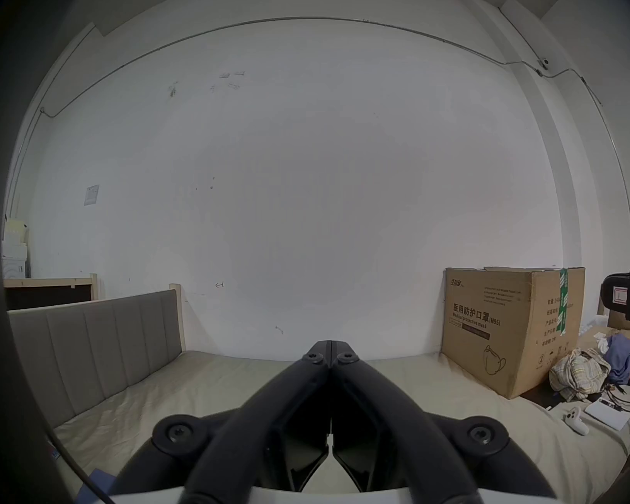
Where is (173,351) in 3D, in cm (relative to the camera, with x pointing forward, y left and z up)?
(97.4, 78.2, -54.6)

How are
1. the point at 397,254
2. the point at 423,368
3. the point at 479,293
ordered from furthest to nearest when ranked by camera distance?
the point at 397,254
the point at 423,368
the point at 479,293

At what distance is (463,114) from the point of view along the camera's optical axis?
1.17 meters

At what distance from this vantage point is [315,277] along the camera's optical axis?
1145 millimetres

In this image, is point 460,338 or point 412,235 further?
point 412,235

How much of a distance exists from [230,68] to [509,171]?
2287 millimetres

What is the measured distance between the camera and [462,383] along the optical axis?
0.70 metres

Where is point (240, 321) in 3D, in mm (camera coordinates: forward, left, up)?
(1141, 417, -385)

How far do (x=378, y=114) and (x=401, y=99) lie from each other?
0.24 m

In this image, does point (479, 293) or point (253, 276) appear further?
point (253, 276)

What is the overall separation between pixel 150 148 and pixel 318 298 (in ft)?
5.14

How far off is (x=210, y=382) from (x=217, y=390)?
0.08 metres

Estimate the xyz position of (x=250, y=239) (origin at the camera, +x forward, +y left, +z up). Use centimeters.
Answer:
(116.1, 35.1, 6.7)

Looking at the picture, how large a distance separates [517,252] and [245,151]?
6.472ft

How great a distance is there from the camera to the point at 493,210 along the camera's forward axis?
45.08 inches

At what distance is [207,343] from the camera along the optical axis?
1135 mm

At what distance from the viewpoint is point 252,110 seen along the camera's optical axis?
1196 mm

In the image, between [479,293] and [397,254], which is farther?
[397,254]

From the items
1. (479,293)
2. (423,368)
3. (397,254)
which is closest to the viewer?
(479,293)

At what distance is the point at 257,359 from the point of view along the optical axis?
1.09m

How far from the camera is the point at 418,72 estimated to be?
1.19 meters

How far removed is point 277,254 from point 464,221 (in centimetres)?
114.3

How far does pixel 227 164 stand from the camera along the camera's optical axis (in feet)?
3.88
